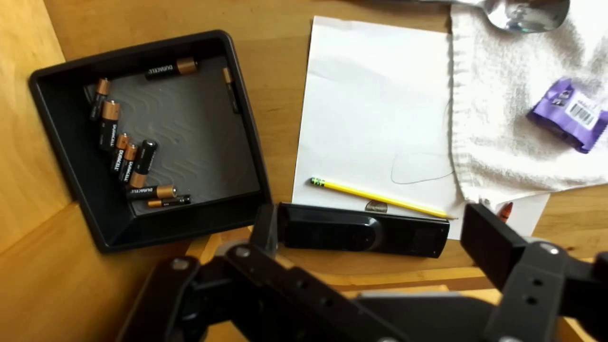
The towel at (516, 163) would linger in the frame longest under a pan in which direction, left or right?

right

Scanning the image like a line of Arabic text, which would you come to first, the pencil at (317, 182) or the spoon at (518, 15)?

the spoon

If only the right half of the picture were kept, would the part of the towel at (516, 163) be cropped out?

no

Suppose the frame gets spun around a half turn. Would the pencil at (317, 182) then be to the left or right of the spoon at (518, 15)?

right

